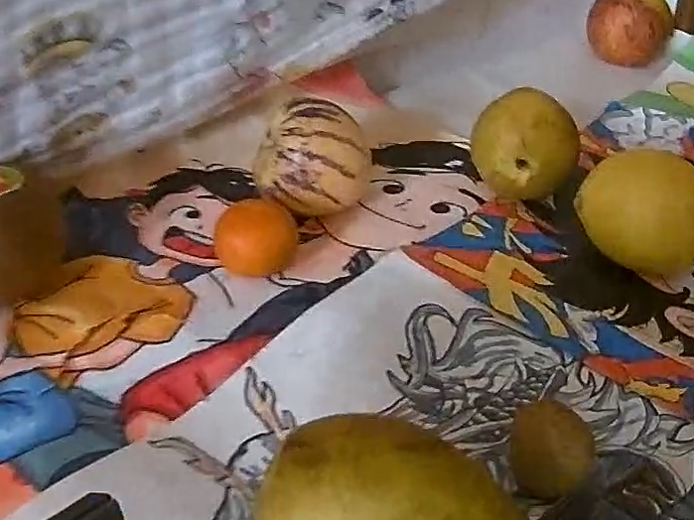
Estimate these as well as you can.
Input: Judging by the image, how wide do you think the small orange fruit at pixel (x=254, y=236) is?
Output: ~33 millimeters
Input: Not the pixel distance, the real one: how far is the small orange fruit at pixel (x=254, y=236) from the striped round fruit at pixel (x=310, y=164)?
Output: ~43 millimeters
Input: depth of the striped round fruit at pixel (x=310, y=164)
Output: ~306 millimeters
